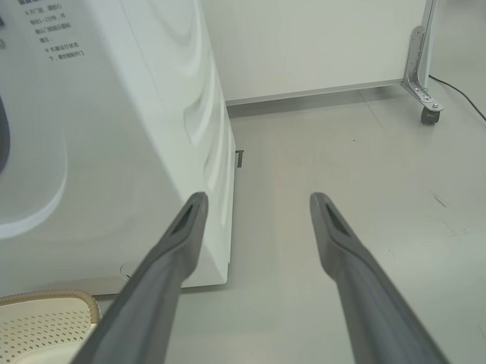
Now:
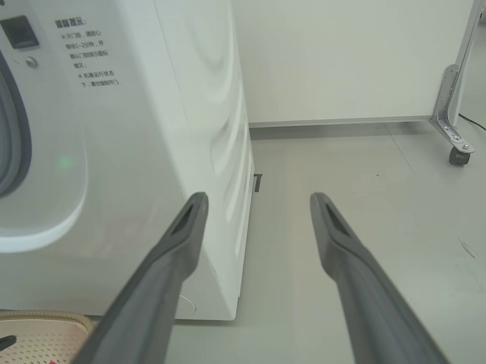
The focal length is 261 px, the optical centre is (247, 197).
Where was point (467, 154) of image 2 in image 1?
[437, 112]
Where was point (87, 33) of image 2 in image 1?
[48, 7]
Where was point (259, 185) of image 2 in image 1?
[242, 161]
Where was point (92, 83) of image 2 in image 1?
[59, 56]
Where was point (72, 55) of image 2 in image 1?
[37, 30]
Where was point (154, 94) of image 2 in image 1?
[120, 63]
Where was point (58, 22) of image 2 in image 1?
out of view
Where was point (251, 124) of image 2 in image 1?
[228, 102]
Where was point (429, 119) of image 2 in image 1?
[400, 82]
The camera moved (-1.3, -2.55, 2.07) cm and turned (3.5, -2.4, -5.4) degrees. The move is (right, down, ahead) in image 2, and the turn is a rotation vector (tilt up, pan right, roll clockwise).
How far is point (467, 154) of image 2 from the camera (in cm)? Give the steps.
Same point in image 1: (437, 112)
Lens distortion: too large to triangulate
Depth: about 68.2 cm
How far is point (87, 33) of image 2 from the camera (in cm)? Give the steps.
Same point in image 1: (48, 7)
Lens distortion: too large to triangulate
Depth: about 16.7 cm
